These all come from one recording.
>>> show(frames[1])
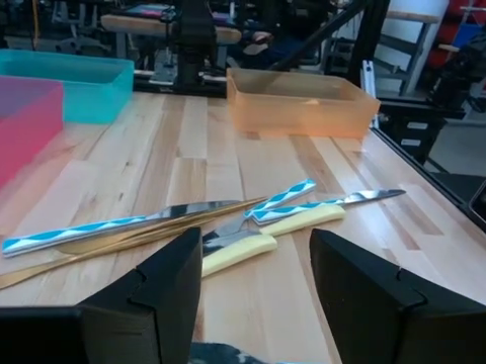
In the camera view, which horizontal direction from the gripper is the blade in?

Right

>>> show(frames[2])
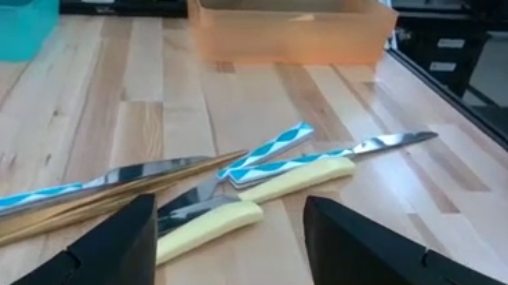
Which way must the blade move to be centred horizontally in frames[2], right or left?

Left

